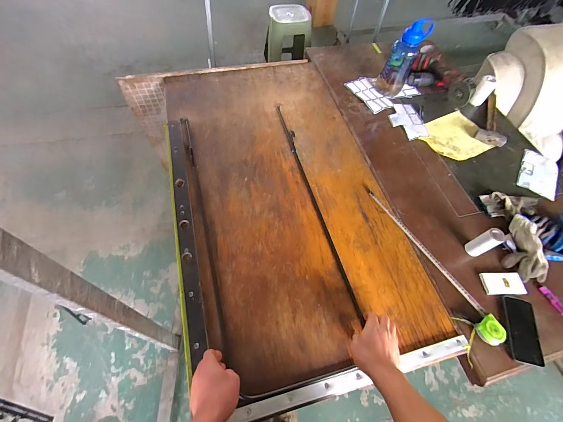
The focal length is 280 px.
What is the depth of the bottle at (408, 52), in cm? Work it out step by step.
Endpoints: (425, 18), (384, 95)
Actual span ~ 33.5 cm
Apparent span = sqrt((425 - 384)**2 + (95 - 18)**2) = 87 px
Distance = focal length * actual span / apparent span = 280 * 33.5 / 87 = 107.8 cm
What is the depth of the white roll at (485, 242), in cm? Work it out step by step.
Endpoints: (466, 253), (503, 232)
Actual span ~ 11.6 cm
Apparent span = sqrt((503 - 466)**2 + (253 - 232)**2) = 43 px
Distance = focal length * actual span / apparent span = 280 * 11.6 / 43 = 75.5 cm
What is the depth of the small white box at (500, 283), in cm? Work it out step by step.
Endpoints: (481, 283), (523, 283)
Actual span ~ 11.2 cm
Apparent span = 523 - 481 = 42 px
Distance = focal length * actual span / apparent span = 280 * 11.2 / 42 = 74.7 cm
